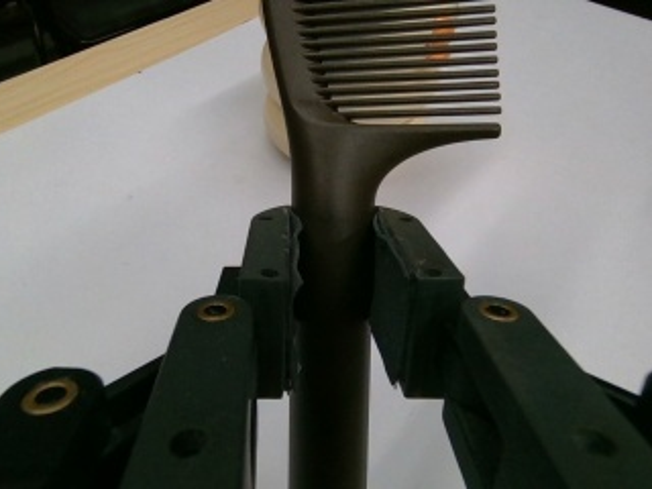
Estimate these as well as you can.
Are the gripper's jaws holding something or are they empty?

The gripper's jaws are closed around the handle of an object.

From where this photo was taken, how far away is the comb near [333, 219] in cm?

approx. 9.8 centimetres

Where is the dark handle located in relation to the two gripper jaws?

Between the two jaws

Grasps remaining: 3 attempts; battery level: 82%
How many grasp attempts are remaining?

3 attempts

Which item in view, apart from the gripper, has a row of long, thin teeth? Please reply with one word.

Comb

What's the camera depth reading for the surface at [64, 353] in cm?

approx. 18.8 centimetres

